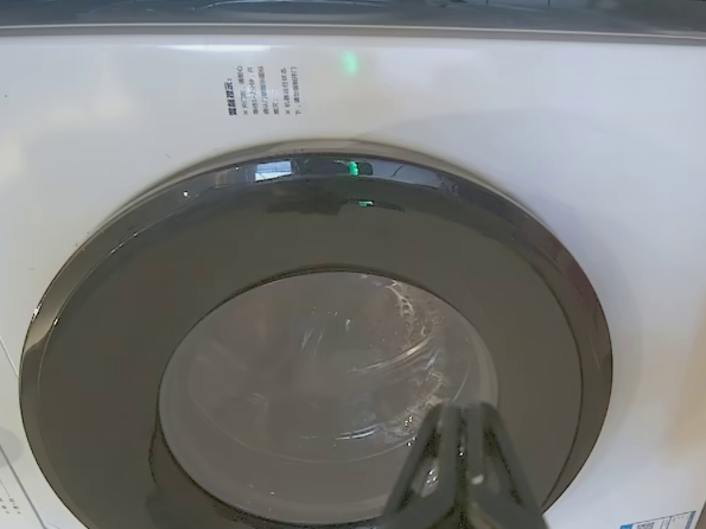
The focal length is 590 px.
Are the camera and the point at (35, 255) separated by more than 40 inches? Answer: No
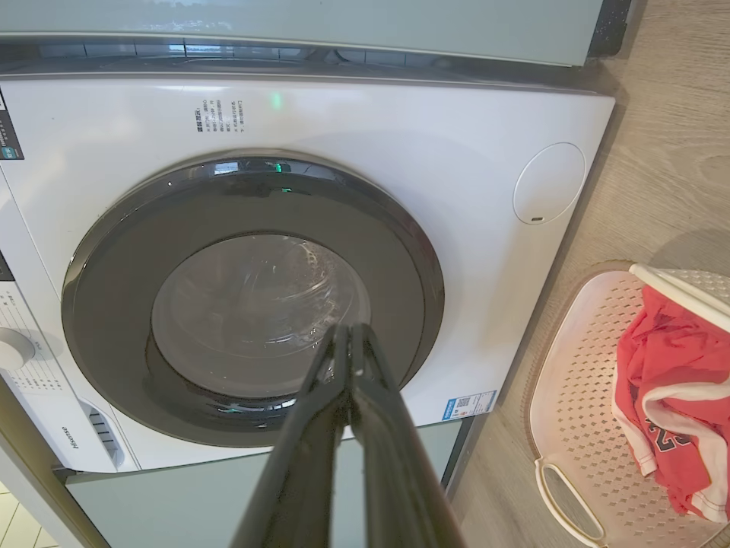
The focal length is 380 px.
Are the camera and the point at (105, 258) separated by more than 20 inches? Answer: No
